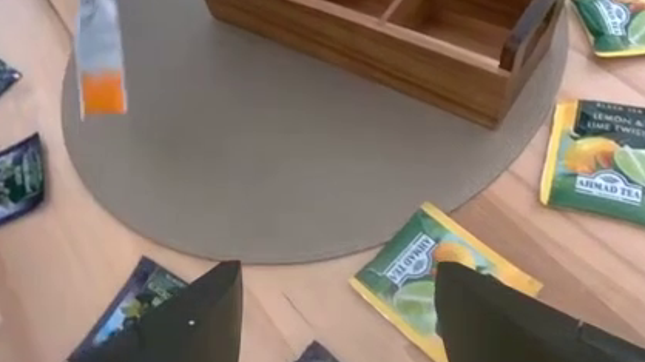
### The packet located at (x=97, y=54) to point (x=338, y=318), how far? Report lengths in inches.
8 in

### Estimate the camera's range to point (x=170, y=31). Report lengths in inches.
16 in

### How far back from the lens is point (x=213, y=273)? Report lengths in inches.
4 in

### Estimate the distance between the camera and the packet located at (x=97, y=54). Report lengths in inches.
11 in

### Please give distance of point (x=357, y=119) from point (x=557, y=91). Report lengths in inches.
5 in

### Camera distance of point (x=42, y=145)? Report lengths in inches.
15 in

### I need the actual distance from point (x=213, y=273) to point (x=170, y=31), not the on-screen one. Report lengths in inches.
14 in

